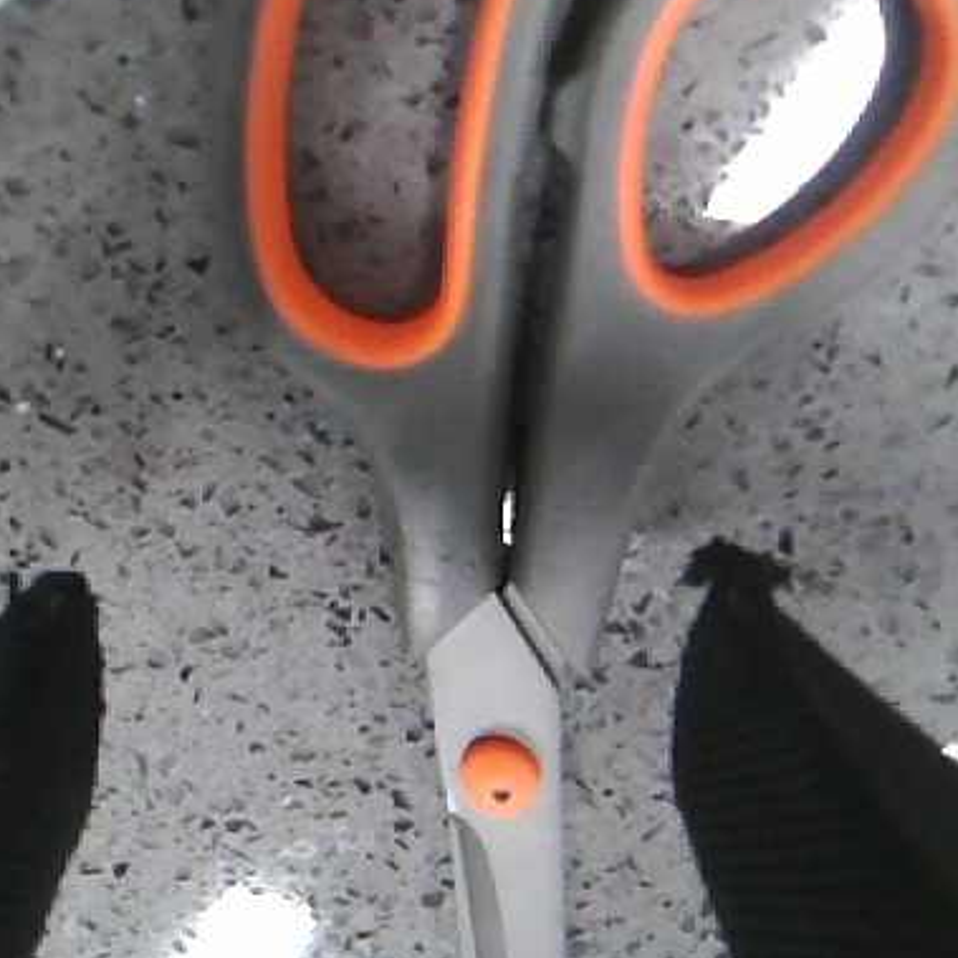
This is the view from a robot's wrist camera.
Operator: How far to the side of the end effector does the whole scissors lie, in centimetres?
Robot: Right: 2.6 centimeters.
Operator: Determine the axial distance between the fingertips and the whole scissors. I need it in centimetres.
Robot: Around 2.4 centimeters.
